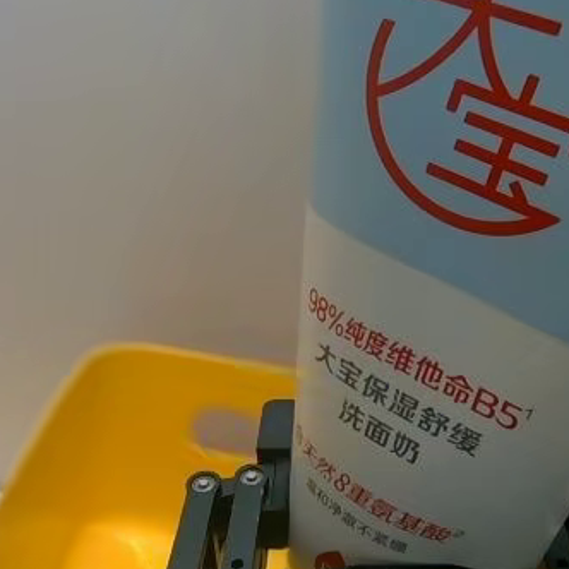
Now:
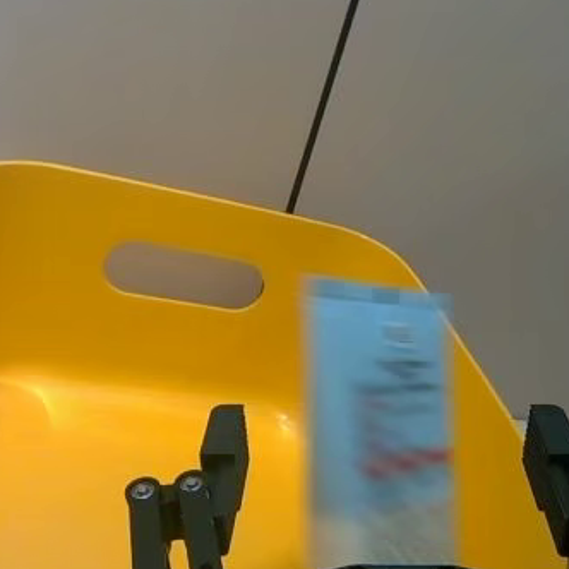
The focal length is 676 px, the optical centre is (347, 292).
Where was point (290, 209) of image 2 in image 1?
hidden
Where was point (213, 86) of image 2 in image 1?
[280, 279]
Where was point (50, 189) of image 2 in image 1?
[148, 367]
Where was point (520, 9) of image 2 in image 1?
hidden
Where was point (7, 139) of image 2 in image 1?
[117, 327]
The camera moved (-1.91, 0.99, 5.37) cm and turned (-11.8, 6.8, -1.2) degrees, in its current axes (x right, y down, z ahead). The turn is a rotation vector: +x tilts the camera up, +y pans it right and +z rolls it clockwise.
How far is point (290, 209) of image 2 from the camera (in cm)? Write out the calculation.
Match in image 1: hidden, so can't triangulate
Depth ≈ 35.6 cm
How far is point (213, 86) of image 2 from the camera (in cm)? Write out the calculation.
Match in image 1: (280, 279)
Lens distortion: small
Corrected for the turn = (280, 279) rotated by (11.8, -6.8, 1.2) degrees = (196, 133)
Disparity in y = 133 − 86 = 47 px
Pixels from centre = 133 − 292 = -159 px
Depth = (focal length × move down − pixels from centre × move ahead) ÷ disparity = (676 × 0.99 − (-159) × 5.37) ÷ 47 = (669.24 − (-853.83)) ÷ 47 = 1523.07 ÷ 47 = 32.4 cm
